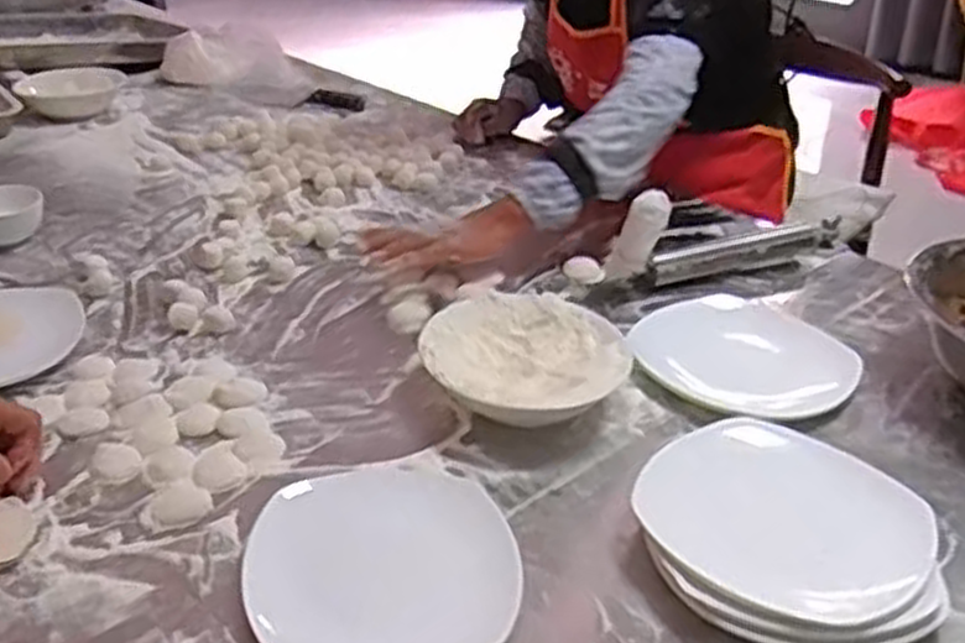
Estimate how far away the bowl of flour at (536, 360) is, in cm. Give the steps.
Edges: (418, 353), (631, 364)
Physical span ≈ 18.3 cm
Span in pixels = √((631 - 418)² + (364 - 353)²) = 213 px
Focal length ≈ 980 px
Depth = focal length · physical span / span in pixels = 980 · 18.3 / 213 = 84.2 cm
